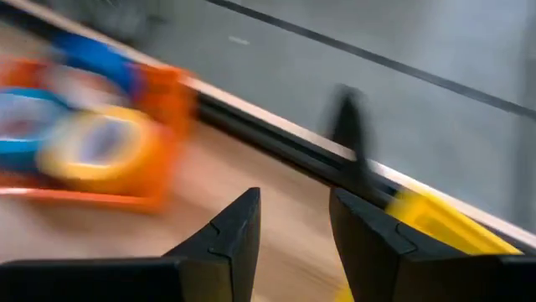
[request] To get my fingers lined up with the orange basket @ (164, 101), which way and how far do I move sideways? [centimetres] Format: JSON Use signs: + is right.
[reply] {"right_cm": -9.4}
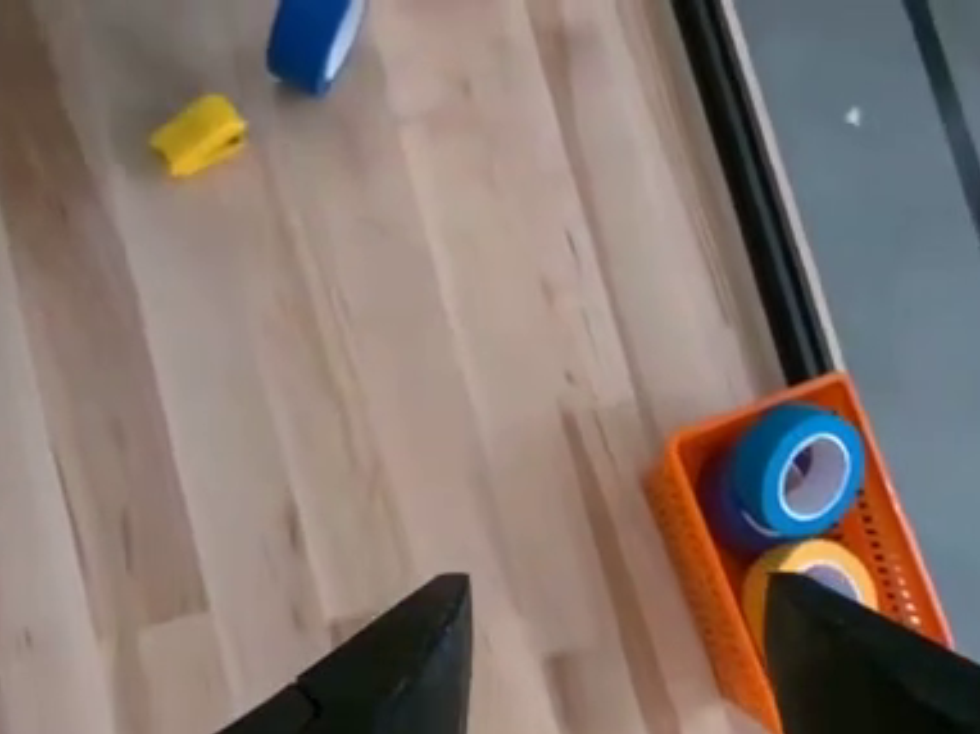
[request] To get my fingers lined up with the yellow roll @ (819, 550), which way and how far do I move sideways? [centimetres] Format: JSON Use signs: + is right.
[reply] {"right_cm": 11.5}
